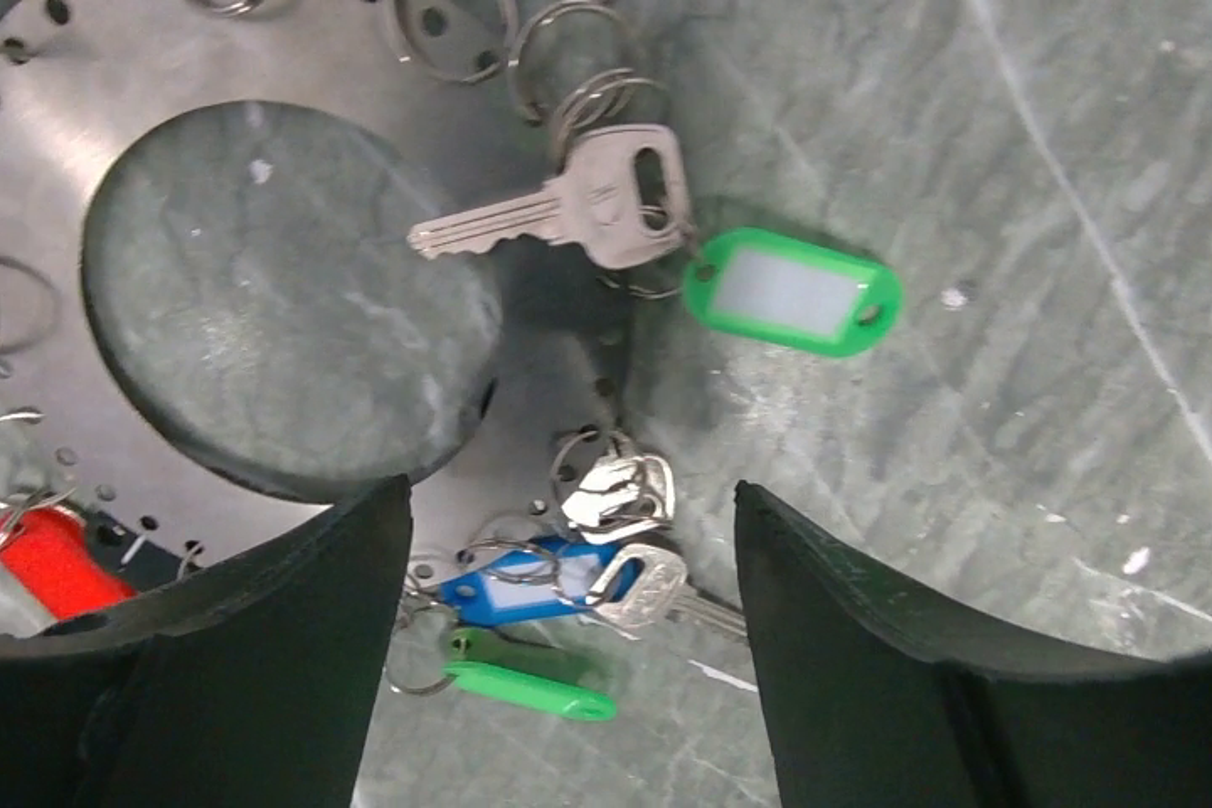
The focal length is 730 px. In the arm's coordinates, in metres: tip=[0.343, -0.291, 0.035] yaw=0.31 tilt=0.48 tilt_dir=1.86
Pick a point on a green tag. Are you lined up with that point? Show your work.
Green tag: at (529, 687)
Where the gripper would land: (574, 446)
Gap right in the picture: about -0.012 m
Gap up in the picture: about -0.070 m
Picture right, in the arm's axes = (cos(yaw), sin(yaw)) = (cos(0.31), sin(0.31)) = (0.952, 0.305)
Picture up, in the arm's axes = (-sin(yaw), cos(yaw)) = (-0.305, 0.952)
Move = gap right * picture right + gap up * picture up = -0.012 * (0.952, 0.305) + (-0.070) * (-0.305, 0.952) = (0.010, -0.070) m
New position = tip + move = (0.343, -0.291) + (0.010, -0.070) = (0.353, -0.361) m
Length of the move = sqrt(0.010^2 + (-0.070)^2) = 0.071 m
Lined up (within 0.02 m)? 0.071 >= 0.02, so no
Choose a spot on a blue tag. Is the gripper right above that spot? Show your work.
Blue tag: at (537, 601)
Where the gripper would land: (574, 446)
Gap right in the picture: about -0.009 m
Gap up in the picture: about -0.045 m
Picture right, in the arm's axes = (cos(yaw), sin(yaw)) = (cos(0.31), sin(0.31)) = (0.952, 0.305)
Picture up, in the arm's axes = (-sin(yaw), cos(yaw)) = (-0.305, 0.952)
Move = gap right * picture right + gap up * picture up = -0.009 * (0.952, 0.305) + (-0.045) * (-0.305, 0.952) = (0.005, -0.046) m
New position = tip + move = (0.343, -0.291) + (0.005, -0.046) = (0.348, -0.337) m
Length of the move = sqrt(0.005^2 + (-0.046)^2) = 0.046 m
Lined up (within 0.02 m)? 0.046 >= 0.02, so no
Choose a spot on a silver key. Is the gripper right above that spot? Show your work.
Silver key: at (563, 206)
Where the gripper would land: (574, 446)
Gap right in the picture: about -0.001 m
Gap up in the picture: about 0.055 m
Picture right, in the arm's axes = (cos(yaw), sin(yaw)) = (cos(0.31), sin(0.31)) = (0.952, 0.305)
Picture up, in the arm's axes = (-sin(yaw), cos(yaw)) = (-0.305, 0.952)
Move = gap right * picture right + gap up * picture up = -0.001 * (0.952, 0.305) + 0.055 * (-0.305, 0.952) = (-0.018, 0.052) m
New position = tip + move = (0.343, -0.291) + (-0.018, 0.052) = (0.325, -0.239) m
Length of the move = sqrt((-0.018)^2 + 0.052^2) = 0.055 m
Lined up (within 0.02 m)? 0.055 >= 0.02, so no
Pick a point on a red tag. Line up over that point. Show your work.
Red tag: at (51, 566)
Where the gripper would land: (574, 446)
Gap right in the picture: about -0.129 m
Gap up in the picture: about -0.033 m
Picture right, in the arm's axes = (cos(yaw), sin(yaw)) = (cos(0.31), sin(0.31)) = (0.952, 0.305)
Picture up, in the arm's axes = (-sin(yaw), cos(yaw)) = (-0.305, 0.952)
Move = gap right * picture right + gap up * picture up = -0.129 * (0.952, 0.305) + (-0.033) * (-0.305, 0.952) = (-0.113, -0.071) m
New position = tip + move = (0.343, -0.291) + (-0.113, -0.071) = (0.230, -0.362) m
Length of the move = sqrt((-0.113)^2 + (-0.071)^2) = 0.133 m
Lined up before the move (within 0.02 m)? 0.133 >= 0.02, so no
